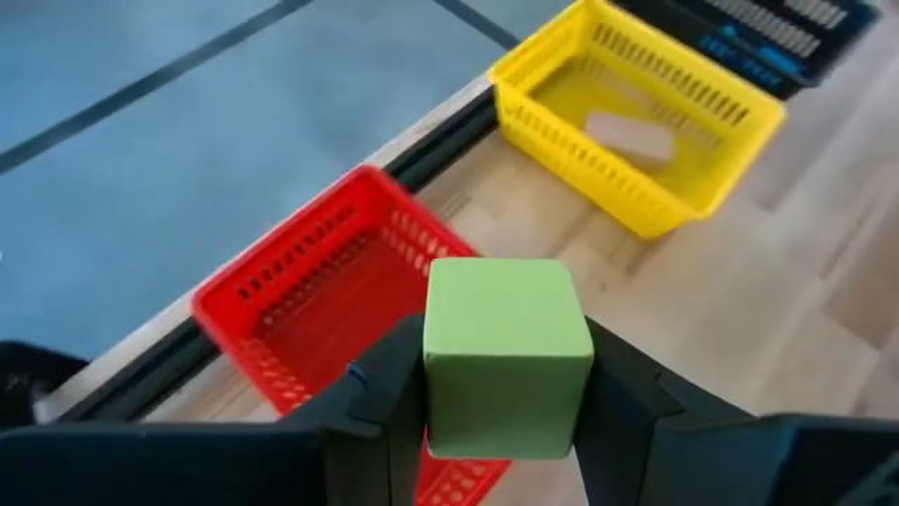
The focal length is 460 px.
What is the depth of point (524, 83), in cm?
31.4
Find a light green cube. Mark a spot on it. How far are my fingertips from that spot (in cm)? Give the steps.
Where the fingertips would meet: pixel (495, 336), depth ≈ 11.0 cm
Light green cube: pixel (507, 350), depth ≈ 8.0 cm
Forward = object depth - fingertip depth = 8.0 - 11.0 = -3.0 cm
Right of the fingertips ≈ -0.1 cm
Down from the fingertips ≈ -0.3 cm
Straight-line distance = sqrt(forward^2 + right^2 + down^2) = sqrt((-3.0)^2 + (-0.1)^2 + (-0.3)^2) = 3.0 cm
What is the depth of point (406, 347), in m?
0.08
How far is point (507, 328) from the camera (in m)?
0.08
